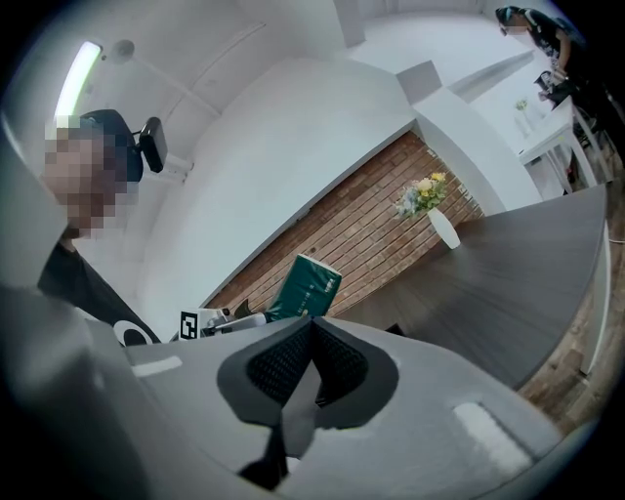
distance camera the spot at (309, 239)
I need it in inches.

The spot at (309, 239) sits about 38.5 inches away.

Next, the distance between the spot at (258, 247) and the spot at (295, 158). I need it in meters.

Around 0.630 meters.

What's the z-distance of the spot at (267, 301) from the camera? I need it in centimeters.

The spot at (267, 301) sits about 108.7 centimeters away.

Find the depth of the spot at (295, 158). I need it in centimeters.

Somewhere near 86.2 centimeters.

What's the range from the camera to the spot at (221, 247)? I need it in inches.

I'd estimate 41.7 inches.

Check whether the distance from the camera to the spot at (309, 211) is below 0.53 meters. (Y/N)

N.

